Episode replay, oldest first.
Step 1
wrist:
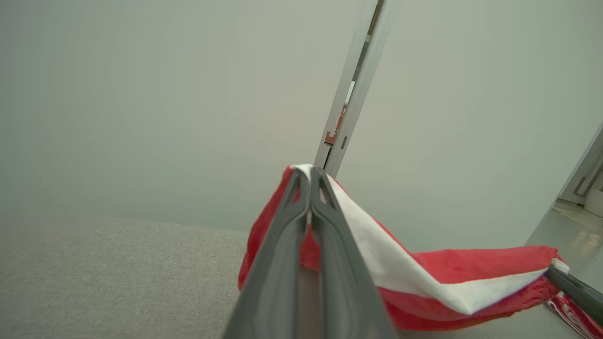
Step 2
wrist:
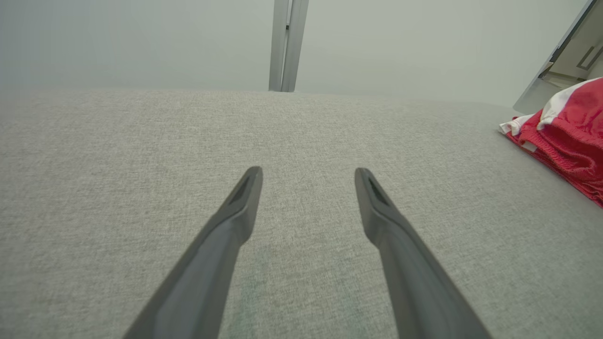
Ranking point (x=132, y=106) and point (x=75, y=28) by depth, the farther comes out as point (x=75, y=28).
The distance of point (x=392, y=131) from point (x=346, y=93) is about 46 centimetres.
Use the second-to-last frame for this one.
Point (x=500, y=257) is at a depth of 18 centimetres.
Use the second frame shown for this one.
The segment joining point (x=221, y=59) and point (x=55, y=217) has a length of 51 centimetres.
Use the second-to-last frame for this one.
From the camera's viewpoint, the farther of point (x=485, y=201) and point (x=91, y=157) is point (x=485, y=201).
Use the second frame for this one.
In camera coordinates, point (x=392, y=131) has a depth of 28 centimetres.
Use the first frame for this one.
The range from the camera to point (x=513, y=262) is 18 centimetres.
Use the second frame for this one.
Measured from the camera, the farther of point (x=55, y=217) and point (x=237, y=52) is point (x=237, y=52).
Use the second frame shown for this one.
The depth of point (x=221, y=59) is 55 centimetres.
